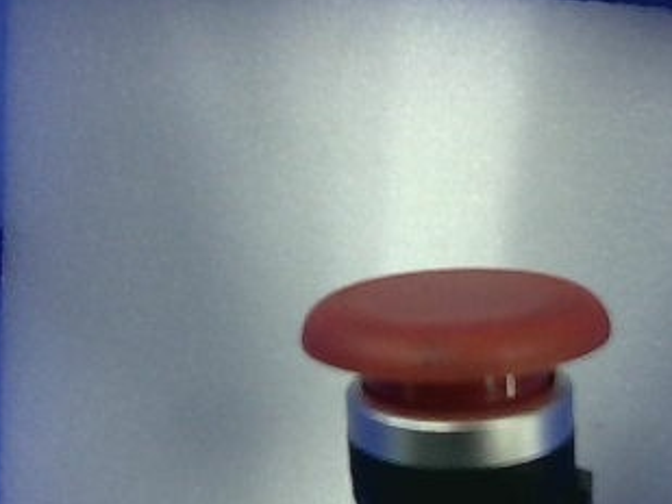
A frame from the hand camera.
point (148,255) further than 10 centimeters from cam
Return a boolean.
True
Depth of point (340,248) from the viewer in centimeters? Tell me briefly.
The range from the camera to point (340,248) is 19.8 centimeters.
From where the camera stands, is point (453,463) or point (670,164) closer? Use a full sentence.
Between point (453,463) and point (670,164), the lens is nearest to point (453,463).
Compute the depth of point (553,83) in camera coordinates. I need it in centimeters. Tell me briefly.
The z-distance from the camera to point (553,83) is 19.2 centimeters.
